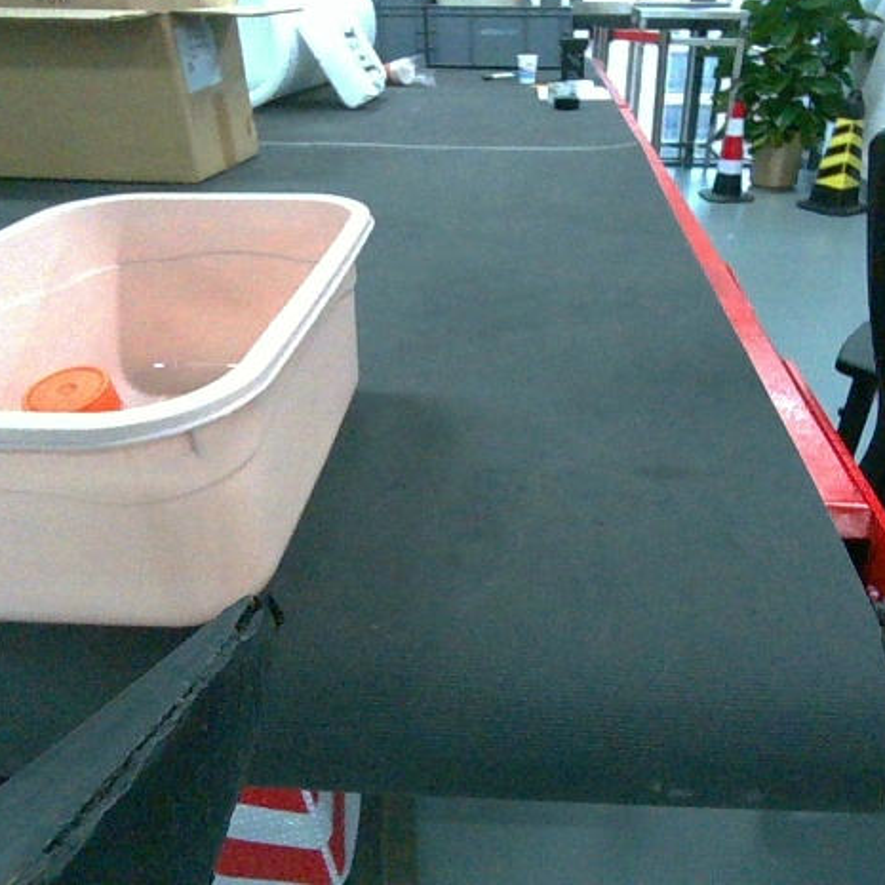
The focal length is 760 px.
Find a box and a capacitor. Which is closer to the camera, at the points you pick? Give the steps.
Box: at (117, 524), depth ≈ 32.9 cm
Capacitor: at (73, 391), depth ≈ 42.9 cm
Comparison: 32.9 < 42.9
Answer: box
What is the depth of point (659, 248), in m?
0.953
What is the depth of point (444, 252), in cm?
93.7
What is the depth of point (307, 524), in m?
0.464
